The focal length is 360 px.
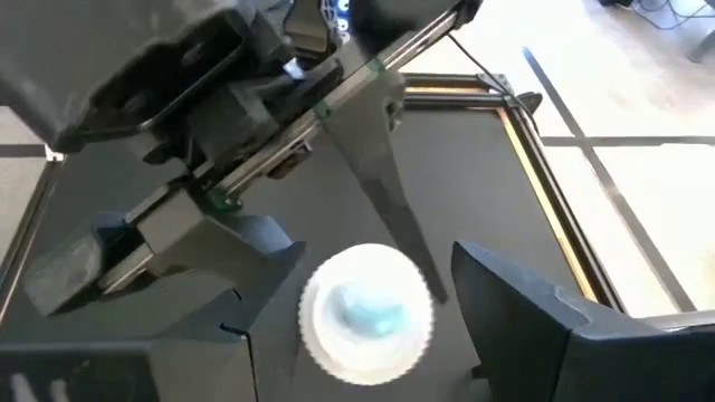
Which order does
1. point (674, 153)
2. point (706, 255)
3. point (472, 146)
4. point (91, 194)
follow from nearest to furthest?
point (91, 194), point (472, 146), point (706, 255), point (674, 153)

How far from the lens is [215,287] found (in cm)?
43.8

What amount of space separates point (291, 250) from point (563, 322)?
65 mm

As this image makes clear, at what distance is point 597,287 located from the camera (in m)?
0.491

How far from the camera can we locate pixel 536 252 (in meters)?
0.522

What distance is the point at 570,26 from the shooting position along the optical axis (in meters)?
2.710

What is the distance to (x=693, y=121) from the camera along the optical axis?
2.209 meters

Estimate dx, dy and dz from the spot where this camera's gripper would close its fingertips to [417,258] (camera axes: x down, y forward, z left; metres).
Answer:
(0.002, 0.018, -0.011)

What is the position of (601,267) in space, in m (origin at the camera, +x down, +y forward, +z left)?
(0.093, 0.503, -0.343)

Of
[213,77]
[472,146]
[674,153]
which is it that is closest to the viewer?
[213,77]

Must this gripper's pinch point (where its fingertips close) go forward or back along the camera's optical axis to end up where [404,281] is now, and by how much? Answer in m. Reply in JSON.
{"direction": "back", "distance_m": 0.020}

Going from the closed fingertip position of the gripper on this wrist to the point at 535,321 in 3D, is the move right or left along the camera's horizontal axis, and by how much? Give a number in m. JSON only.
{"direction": "right", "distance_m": 0.023}

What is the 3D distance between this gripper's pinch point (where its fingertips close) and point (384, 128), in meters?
0.043

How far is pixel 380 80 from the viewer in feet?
0.386

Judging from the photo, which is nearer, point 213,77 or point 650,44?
point 213,77

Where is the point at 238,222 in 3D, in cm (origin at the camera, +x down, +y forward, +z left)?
(0.8, 13.4, 4.3)

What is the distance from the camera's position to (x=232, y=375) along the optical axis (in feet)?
0.176

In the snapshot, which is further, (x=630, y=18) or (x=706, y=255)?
(x=630, y=18)

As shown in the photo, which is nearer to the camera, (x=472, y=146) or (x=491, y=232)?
(x=491, y=232)

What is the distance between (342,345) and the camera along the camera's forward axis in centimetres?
8.6

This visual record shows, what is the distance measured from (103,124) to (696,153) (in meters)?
2.765

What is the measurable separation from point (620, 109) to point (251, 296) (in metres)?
2.719

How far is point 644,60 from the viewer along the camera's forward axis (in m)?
2.550

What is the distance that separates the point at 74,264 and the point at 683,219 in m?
2.302

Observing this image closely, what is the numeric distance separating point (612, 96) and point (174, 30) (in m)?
2.793

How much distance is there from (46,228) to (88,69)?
1.650ft

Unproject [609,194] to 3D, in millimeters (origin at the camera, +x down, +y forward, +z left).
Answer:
(-28, 1756, -1235)
